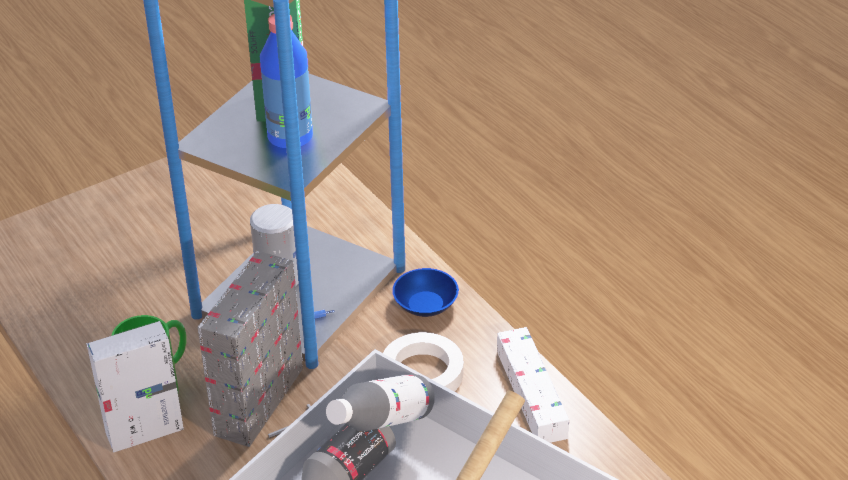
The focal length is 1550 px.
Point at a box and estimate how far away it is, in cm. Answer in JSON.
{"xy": [532, 385], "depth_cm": 210.5}
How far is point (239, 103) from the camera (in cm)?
215.4
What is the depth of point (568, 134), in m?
3.814
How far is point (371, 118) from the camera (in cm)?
212.3
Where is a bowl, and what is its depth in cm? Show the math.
Pixel: (425, 291)
Edge pixels: (407, 272), (445, 310)
Size in pixels = √((445 - 407)² + (310 - 272)²) = 54 px
True size ≈ 8.2 cm
Depth = focal length × true size / size in pixels = 1550 × 8.2 / 54 = 235.4 cm
